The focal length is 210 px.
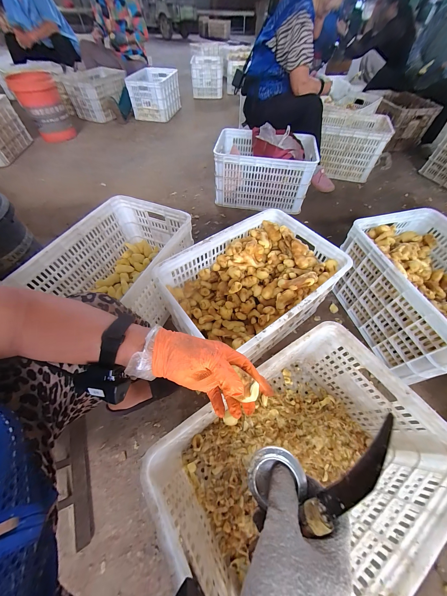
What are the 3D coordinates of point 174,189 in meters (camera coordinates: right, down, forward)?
(-0.333, -0.734, 1.385)

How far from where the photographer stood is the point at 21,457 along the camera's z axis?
0.711 feet

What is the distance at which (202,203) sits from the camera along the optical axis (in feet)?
4.301

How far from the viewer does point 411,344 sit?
2.069 feet

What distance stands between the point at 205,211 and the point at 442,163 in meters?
1.710

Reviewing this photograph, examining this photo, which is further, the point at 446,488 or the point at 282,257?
the point at 282,257

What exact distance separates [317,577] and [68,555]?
67.8 centimetres

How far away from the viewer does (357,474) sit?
7.39 inches

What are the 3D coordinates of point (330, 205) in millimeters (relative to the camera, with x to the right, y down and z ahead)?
(685, -591, 1316)

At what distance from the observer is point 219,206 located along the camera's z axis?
1.276 m

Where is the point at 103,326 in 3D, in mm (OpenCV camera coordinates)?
(-171, 41, 292)

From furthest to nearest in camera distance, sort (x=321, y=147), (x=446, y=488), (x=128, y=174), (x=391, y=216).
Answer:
(x=128, y=174) > (x=321, y=147) > (x=391, y=216) > (x=446, y=488)

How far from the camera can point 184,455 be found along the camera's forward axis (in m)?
0.589

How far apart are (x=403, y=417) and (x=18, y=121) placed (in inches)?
114.96

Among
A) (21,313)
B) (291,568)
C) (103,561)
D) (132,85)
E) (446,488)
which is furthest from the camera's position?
(132,85)

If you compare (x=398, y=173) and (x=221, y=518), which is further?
(x=398, y=173)

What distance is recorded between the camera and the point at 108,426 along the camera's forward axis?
0.639 metres

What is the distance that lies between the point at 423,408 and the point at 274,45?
1.779 metres

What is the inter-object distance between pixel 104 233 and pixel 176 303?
52.3 centimetres

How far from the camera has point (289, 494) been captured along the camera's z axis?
0.693 feet

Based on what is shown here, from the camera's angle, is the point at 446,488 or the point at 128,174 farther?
the point at 128,174

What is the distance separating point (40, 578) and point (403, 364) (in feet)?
2.989

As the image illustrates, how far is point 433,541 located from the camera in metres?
0.312
